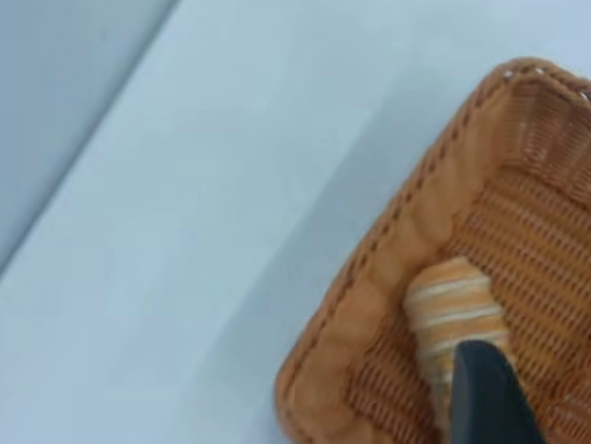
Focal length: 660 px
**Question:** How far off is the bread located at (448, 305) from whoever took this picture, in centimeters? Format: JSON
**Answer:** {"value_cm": 44.9}

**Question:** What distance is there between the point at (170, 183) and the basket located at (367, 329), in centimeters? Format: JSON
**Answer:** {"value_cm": 21.2}

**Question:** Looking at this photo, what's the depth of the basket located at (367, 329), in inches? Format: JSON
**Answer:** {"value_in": 18.4}

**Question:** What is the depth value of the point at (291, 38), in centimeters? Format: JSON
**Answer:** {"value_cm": 57.4}

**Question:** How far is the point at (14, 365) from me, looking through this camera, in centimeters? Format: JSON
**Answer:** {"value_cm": 54.4}

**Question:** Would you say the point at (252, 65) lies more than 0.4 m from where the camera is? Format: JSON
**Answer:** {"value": true}

